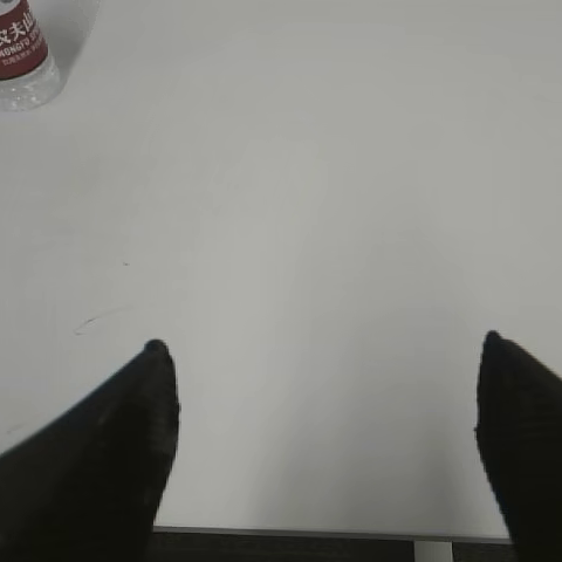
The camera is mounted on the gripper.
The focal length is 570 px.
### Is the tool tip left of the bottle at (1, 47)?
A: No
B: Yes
A

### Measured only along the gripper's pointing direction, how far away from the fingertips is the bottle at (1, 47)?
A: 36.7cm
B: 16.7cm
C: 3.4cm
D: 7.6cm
A

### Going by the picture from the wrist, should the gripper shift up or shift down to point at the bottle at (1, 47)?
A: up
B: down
A

